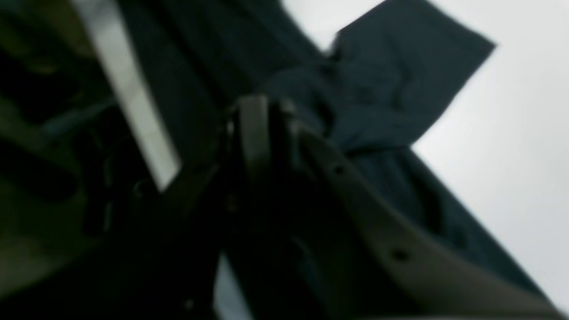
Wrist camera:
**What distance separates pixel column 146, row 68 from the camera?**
Pixel column 146, row 68 sits about 25.3 cm away.

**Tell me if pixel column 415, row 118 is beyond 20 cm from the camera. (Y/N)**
Y

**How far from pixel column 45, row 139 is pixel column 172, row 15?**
Best guess: 99.2 cm.

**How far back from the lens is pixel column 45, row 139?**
It's roughly 99.2 cm from the lens.

